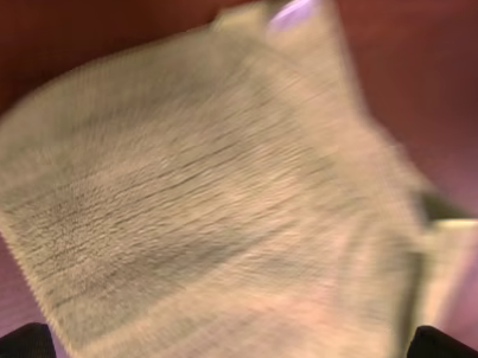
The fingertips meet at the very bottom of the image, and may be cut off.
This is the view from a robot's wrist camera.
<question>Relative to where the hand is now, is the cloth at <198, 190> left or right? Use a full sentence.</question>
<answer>To reach the cloth at <198, 190>, the hand has to go left.</answer>
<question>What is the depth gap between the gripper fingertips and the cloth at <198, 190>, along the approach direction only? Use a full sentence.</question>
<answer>Moving straight along its axis, the tool tip reaches the level of the cloth at <198, 190> after 13.1 centimetres.</answer>
